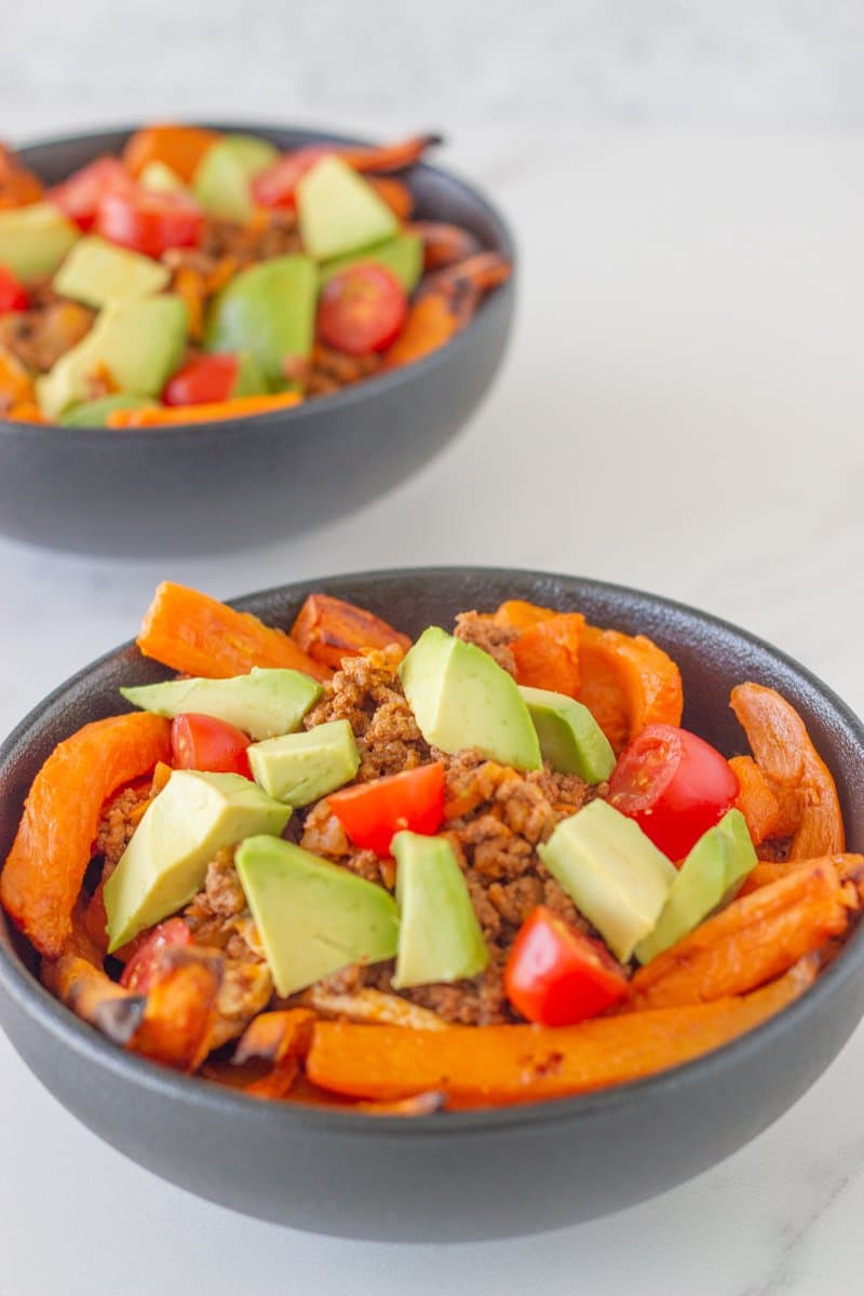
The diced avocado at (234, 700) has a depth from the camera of 53.4 centimetres.
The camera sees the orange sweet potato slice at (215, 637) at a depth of 55.3 centimetres.
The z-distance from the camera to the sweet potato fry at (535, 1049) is 46.0 centimetres.
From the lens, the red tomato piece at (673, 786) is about 51.5 centimetres away.
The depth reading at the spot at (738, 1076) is 44.9 centimetres.
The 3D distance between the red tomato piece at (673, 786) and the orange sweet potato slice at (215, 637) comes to 10.6 centimetres.
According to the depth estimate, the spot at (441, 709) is 51.1 centimetres from the camera.
